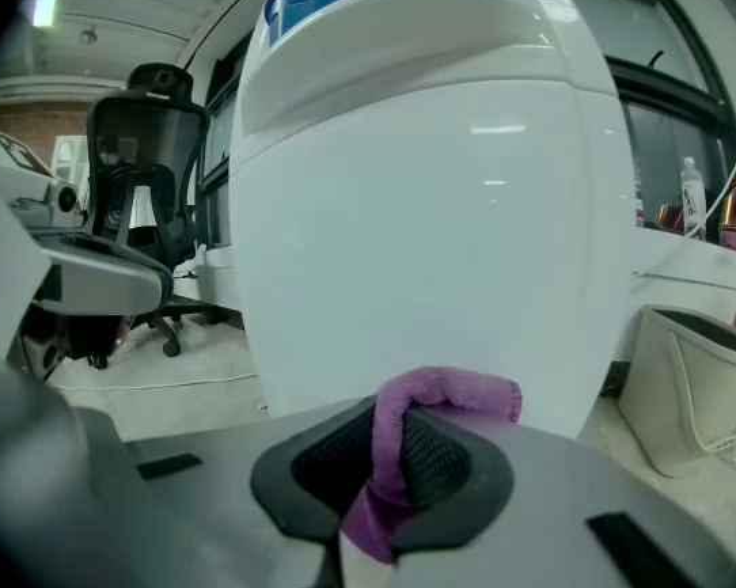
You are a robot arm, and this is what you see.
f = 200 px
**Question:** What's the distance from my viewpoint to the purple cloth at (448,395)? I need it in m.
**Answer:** 0.087 m.

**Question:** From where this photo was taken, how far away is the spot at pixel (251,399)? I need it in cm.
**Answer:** 46.9 cm.

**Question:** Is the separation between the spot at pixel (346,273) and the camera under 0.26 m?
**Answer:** Yes.

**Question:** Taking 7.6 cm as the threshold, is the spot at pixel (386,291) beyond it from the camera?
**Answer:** Yes.

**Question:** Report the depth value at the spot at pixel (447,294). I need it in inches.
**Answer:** 3.6 in.

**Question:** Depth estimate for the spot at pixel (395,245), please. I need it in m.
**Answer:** 0.097 m.

